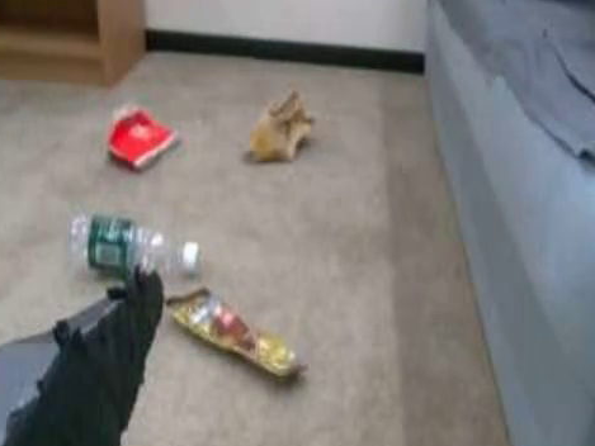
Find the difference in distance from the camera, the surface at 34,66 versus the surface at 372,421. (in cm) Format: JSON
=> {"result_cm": 92.8}
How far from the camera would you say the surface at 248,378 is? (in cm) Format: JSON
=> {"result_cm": 74.3}
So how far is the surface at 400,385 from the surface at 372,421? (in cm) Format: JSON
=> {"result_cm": 6.8}
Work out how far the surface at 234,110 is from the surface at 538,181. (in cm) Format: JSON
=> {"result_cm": 106.6}
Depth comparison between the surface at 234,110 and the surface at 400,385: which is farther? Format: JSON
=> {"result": "surface at 234,110"}
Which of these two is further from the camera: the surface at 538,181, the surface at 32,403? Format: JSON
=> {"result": "surface at 538,181"}
